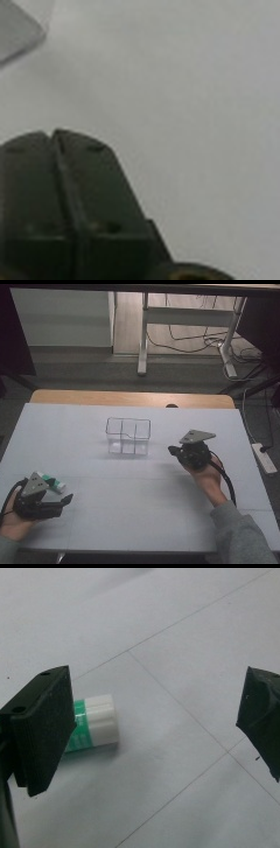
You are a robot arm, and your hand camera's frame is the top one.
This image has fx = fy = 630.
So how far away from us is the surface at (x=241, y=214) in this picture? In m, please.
0.187
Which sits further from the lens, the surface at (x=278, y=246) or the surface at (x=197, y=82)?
surface at (x=197, y=82)
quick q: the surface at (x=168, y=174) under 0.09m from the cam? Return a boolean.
False
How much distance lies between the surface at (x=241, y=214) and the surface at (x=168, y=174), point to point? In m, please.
0.023
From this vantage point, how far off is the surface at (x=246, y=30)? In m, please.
0.237
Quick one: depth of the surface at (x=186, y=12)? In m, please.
0.235
